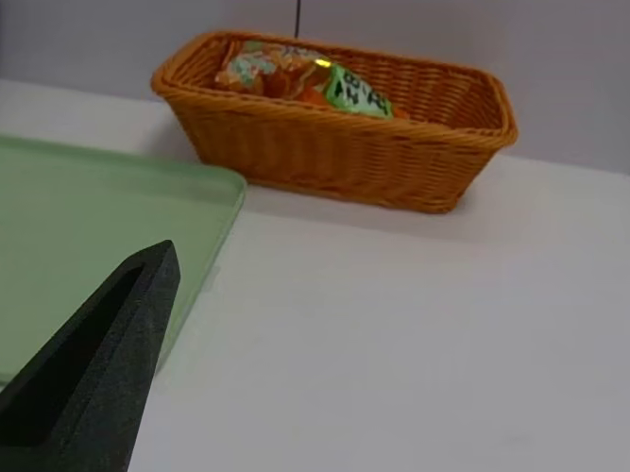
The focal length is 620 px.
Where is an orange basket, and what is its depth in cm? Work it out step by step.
Pixel: (303, 148)
Opposite edges: (155, 92), (500, 149)
Size in the image = √((500 − 155)² + (149 − 92)²) = 350 px
Physical size ≈ 26.3 cm
Distance from the camera = focal length × physical size / size in the image = 620 × 26.3 / 350 = 46.6 cm
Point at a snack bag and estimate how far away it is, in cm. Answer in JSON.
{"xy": [274, 71], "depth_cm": 53.9}
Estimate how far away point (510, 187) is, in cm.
60.4
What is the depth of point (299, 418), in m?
0.326
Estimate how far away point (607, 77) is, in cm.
62.0
